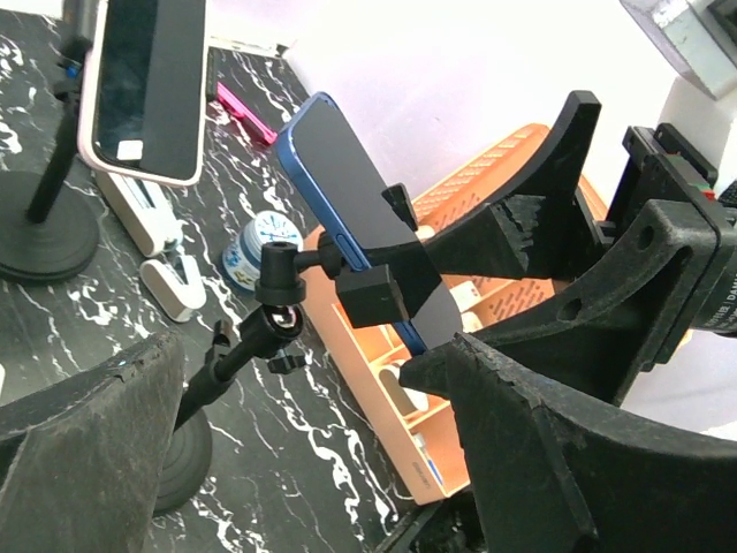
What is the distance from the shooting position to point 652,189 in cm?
18.8

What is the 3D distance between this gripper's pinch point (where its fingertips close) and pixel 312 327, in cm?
45.1

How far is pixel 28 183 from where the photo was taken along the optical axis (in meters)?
0.415

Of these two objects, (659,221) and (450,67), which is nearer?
(659,221)

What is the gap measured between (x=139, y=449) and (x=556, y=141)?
0.727 feet

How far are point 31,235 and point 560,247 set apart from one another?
40.4cm

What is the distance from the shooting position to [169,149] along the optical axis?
29.4cm

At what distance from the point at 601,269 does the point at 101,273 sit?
42.0 centimetres

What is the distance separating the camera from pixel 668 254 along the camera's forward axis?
0.150m

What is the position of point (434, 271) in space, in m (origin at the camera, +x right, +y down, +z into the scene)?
(0.034, -0.003, 0.269)

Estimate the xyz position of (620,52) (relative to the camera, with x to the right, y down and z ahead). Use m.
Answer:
(0.316, -0.283, 0.659)

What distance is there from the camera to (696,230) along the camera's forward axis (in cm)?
14.7

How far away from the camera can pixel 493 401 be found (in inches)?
4.37

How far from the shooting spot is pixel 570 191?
255 millimetres

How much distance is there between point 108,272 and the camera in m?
0.444

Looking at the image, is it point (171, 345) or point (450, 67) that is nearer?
point (171, 345)

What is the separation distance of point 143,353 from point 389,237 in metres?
0.134

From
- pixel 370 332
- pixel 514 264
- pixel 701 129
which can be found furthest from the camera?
pixel 370 332

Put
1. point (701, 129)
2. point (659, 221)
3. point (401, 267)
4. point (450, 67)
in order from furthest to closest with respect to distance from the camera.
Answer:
point (450, 67), point (401, 267), point (701, 129), point (659, 221)

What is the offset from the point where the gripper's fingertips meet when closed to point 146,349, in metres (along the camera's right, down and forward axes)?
(-0.038, -0.001, -0.031)

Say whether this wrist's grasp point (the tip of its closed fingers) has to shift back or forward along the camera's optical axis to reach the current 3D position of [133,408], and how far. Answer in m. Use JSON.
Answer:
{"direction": "back", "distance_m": 0.045}

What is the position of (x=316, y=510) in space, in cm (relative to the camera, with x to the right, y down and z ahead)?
(-5.1, 22.4, 46.9)

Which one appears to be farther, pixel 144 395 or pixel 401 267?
pixel 401 267

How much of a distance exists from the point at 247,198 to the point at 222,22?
1.134 feet

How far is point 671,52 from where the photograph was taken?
17.8cm

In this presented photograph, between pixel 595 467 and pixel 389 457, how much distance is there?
0.531m

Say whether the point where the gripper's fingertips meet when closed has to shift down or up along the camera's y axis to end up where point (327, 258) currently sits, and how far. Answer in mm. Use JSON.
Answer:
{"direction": "up", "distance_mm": 28}
